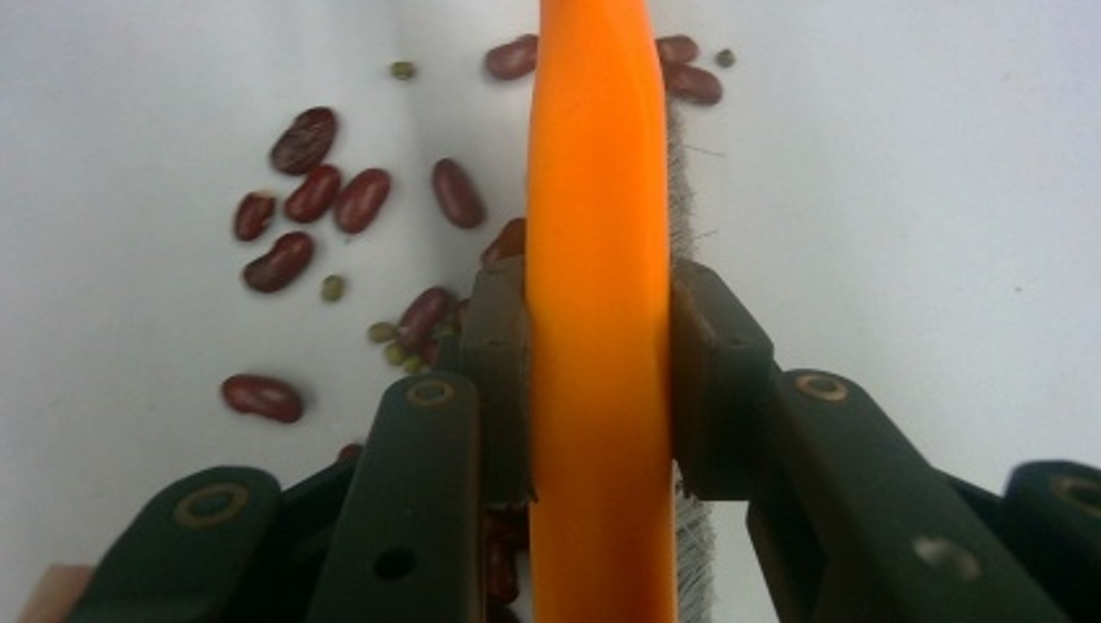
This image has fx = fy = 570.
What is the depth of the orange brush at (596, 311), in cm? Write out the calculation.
Actual size ≈ 1.8 cm
Opposite edges: (531, 312), (666, 310)
Apparent size = sqrt((666 - 531)^2 + (312 - 310)^2) = 135 px
Distance = focal length * actual size / apparent size = 570 * 1.8 / 135 = 7.6 cm
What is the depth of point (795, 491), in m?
0.062
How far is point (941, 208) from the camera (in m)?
0.173
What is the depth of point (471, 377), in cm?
6.9
